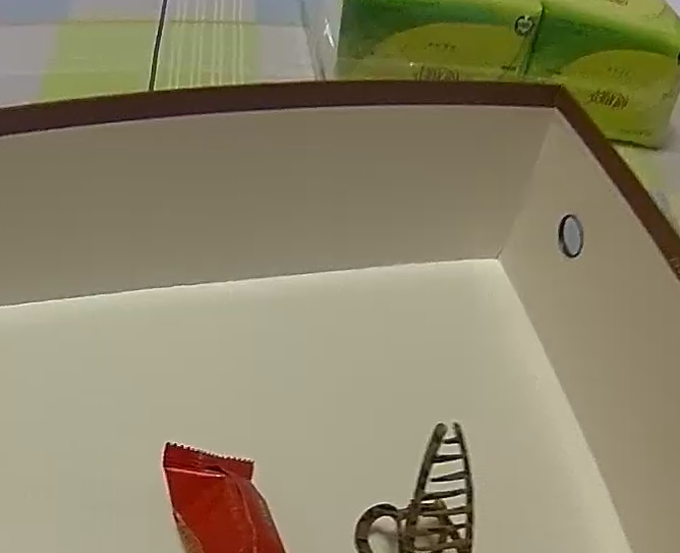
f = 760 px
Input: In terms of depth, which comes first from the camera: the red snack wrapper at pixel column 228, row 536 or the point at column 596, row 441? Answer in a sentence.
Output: The red snack wrapper at pixel column 228, row 536 is closest.
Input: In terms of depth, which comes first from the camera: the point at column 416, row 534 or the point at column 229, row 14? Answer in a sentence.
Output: The point at column 416, row 534 is closest.
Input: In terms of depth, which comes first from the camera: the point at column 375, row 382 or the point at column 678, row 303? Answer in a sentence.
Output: The point at column 678, row 303 is closest.
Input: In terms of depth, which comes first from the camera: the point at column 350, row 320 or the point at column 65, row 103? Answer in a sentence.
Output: The point at column 65, row 103 is closest.
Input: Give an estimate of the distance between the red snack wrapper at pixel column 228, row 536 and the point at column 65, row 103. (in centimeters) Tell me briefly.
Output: Around 17.9 centimeters.
